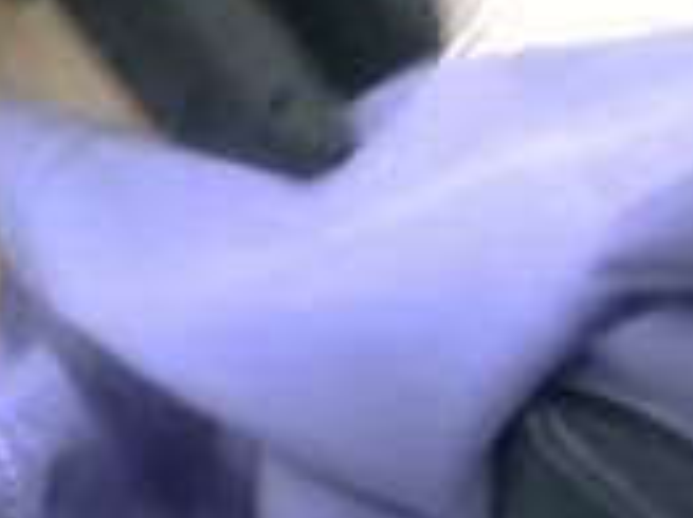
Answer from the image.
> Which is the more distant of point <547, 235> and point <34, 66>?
Point <34, 66>, by depth.
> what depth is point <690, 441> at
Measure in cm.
I'd say 8.7 cm.
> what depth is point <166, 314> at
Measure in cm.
About 9.6 cm from the camera.
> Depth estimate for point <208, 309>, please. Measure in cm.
Maybe 9.4 cm.
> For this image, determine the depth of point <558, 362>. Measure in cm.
Estimated at 9.1 cm.
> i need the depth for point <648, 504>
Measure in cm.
7.7 cm.
